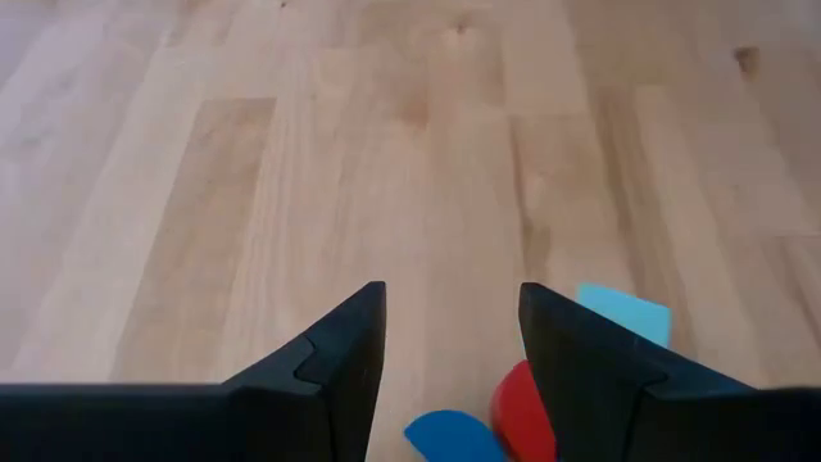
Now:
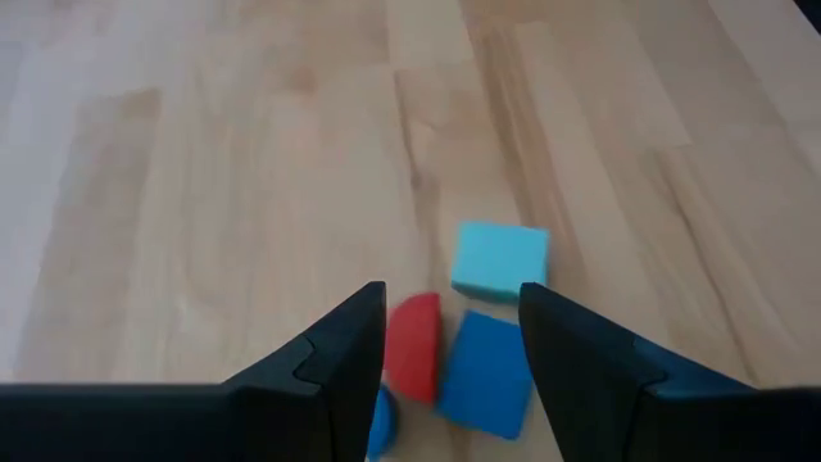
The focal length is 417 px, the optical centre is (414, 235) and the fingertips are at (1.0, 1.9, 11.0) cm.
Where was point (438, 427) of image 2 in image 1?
out of view
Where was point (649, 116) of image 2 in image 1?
[771, 199]
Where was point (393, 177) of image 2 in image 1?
[502, 222]
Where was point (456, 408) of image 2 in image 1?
out of view
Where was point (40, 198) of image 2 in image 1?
[154, 190]
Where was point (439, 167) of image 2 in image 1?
[550, 218]
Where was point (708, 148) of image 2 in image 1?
out of view
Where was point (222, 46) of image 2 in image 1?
[338, 64]
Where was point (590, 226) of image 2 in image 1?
[705, 306]
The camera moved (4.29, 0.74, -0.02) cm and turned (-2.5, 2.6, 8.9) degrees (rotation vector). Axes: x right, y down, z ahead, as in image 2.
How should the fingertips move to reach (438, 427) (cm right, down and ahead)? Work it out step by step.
Same point in image 1: out of view, so can't triangulate
Estimated depth ≈ 15.9 cm
Right of the camera = (x − centre x) × depth ÷ focal length = (438 − 414) × 15.9 ÷ 417 = 0.9 cm
Down from the camera = (y − centre y) × depth ÷ focal length = (427 − 235) × 15.9 ÷ 417 = 7.3 cm
Offset = (right, down, depth) − fingertips = (0.9, 7.3, 15.9) − (1.0, 1.9, 11.0) = (-0.1, 5.4, 4.9) cm
Between the fingers? no
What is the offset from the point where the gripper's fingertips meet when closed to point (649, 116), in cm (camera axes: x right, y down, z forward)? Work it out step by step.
Same point in image 1: (771, 199)
Lens distortion: small
Corrected for the turn = (771, 199) rotated by (2.5, -2.6, -8.9) degrees = (731, 130)
Parallax in x = 731 − 649 = 82 px
Pixels from centre = 731 − 414 = 317 px
Depth = (focal length × move right − pixels from centre × move ahead) ÷ parallax = (417 × 4.29 − 317 × (-0.02)) ÷ 82 = (1788.93 − (-6.34)) ÷ 82 = 1795.27 ÷ 82 = 21.9 cm
Right of the camera ≈ 12.5 cm
Down from the camera ≈ -6.4 cm
Offset = (right, down, depth) − fingertips = (12.5, -6.4, 21.9) − (1.0, 1.9, 11.0) = (11.5, -8.3, 10.9) cm
Between the fingers? no
